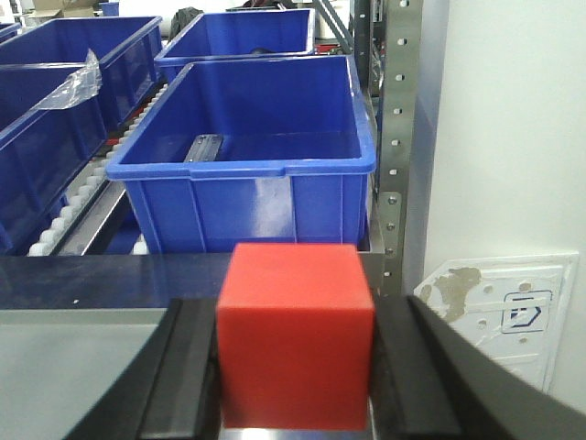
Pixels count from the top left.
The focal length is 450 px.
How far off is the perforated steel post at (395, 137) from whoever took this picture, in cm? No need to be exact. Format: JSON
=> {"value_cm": 68}
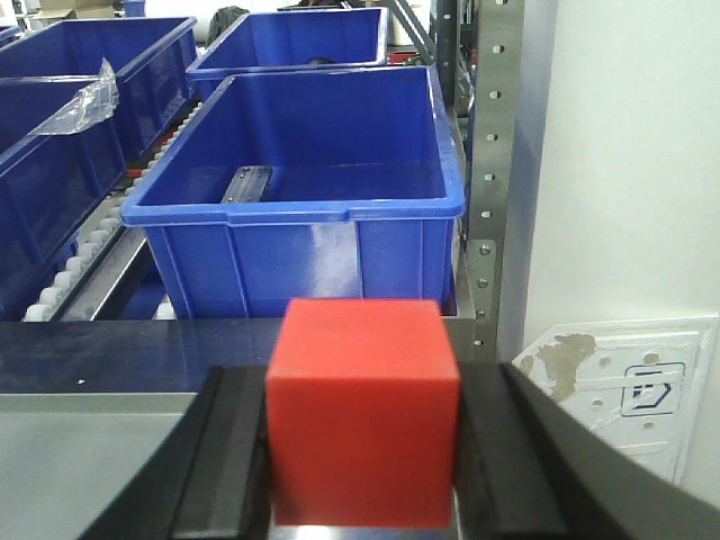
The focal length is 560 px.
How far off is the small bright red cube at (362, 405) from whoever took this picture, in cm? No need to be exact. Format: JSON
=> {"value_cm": 9}
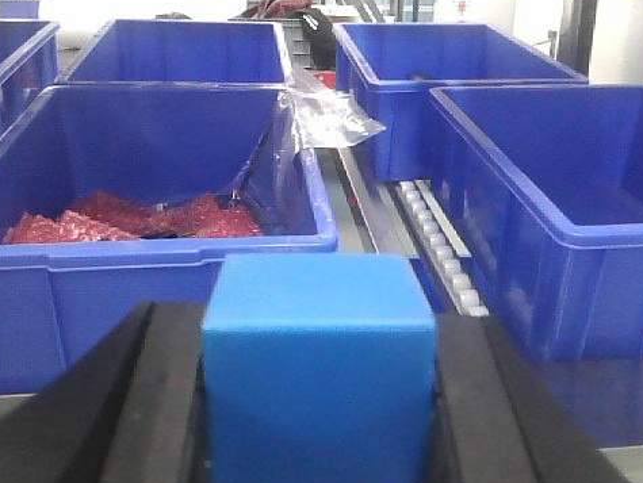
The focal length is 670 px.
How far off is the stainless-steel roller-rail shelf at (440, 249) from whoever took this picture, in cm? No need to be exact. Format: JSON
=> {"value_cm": 89}
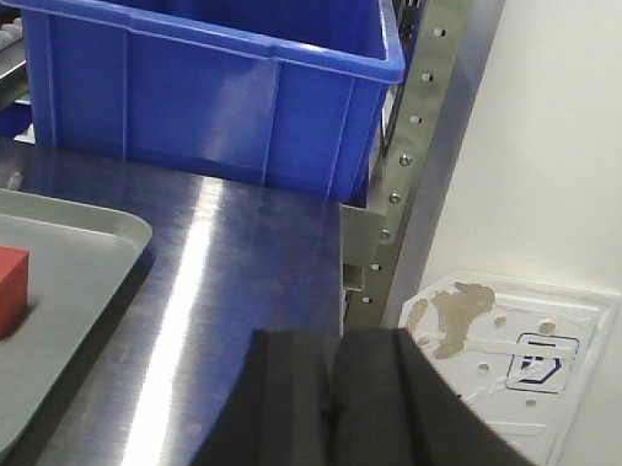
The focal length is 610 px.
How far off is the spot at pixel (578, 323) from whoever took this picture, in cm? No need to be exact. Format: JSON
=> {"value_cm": 85}
